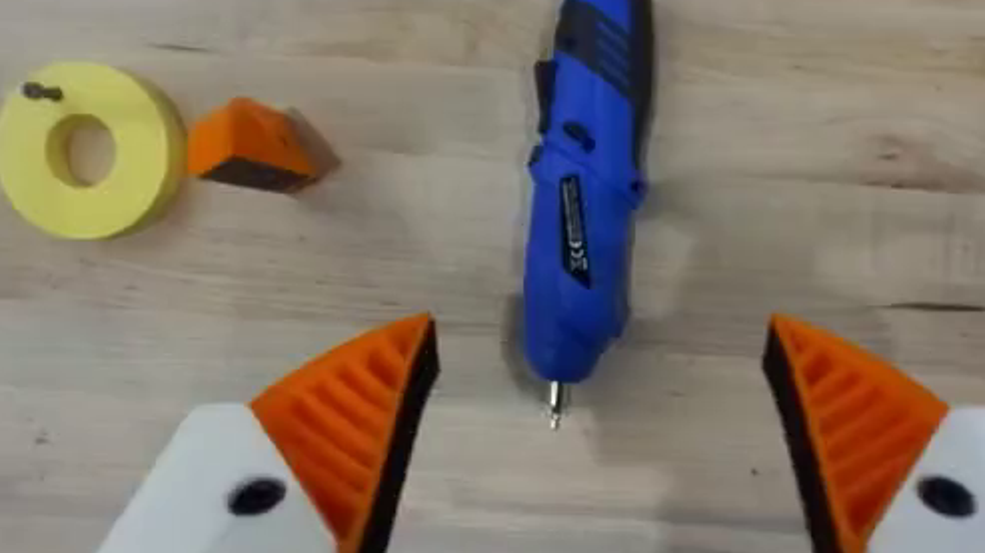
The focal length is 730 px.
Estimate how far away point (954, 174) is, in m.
0.367
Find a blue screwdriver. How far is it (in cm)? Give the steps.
Location: (596, 76)
Endpoints: (534, 183), (644, 191)
Span in the image = sqrt((644 - 534)^2 + (191 - 183)^2) = 110 px
Real span: about 5.2 cm
Distance from the camera = focal length * real span / span in the image = 730 * 5.2 / 110 = 34.5 cm
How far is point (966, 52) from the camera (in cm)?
36.4
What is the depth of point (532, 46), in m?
0.369
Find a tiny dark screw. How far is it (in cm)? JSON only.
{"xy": [36, 90], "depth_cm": 35.2}
